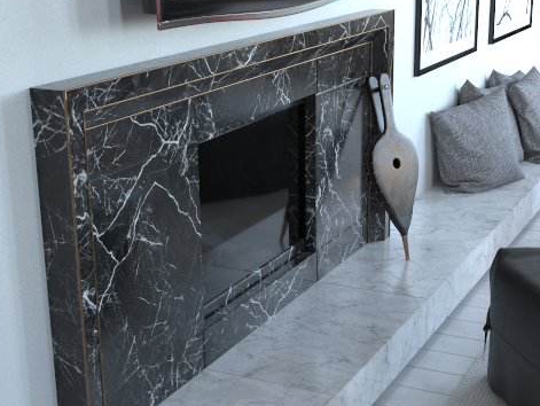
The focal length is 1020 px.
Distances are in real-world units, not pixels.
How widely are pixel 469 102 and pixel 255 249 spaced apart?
1.69 meters

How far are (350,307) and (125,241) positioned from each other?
3.03ft

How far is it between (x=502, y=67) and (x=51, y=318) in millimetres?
3459

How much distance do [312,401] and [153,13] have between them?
0.93m

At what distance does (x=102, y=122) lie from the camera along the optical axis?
6.55 ft

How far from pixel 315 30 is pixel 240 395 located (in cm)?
101

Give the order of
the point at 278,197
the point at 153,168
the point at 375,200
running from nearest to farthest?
1. the point at 153,168
2. the point at 278,197
3. the point at 375,200

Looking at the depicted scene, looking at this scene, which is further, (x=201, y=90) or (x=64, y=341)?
(x=201, y=90)

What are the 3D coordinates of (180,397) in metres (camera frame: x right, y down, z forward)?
(-0.21, 0.45, 2.35)

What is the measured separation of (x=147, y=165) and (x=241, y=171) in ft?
1.68

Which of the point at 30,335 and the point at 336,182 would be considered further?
the point at 336,182

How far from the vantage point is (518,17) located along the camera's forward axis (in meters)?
5.04

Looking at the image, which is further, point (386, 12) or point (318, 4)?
point (386, 12)

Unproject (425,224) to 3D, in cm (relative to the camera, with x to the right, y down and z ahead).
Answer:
(56, 8, 361)

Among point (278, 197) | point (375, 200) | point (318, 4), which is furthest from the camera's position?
point (375, 200)

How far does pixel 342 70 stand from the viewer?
305 cm

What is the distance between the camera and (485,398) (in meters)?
2.62

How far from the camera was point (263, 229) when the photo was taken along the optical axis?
9.17ft

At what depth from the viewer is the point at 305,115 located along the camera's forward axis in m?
2.93

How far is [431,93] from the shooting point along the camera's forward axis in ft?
13.0

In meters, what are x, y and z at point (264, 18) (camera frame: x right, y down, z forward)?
(-0.01, -0.43, 2.39)

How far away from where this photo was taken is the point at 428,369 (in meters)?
2.81

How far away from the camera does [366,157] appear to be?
318 cm
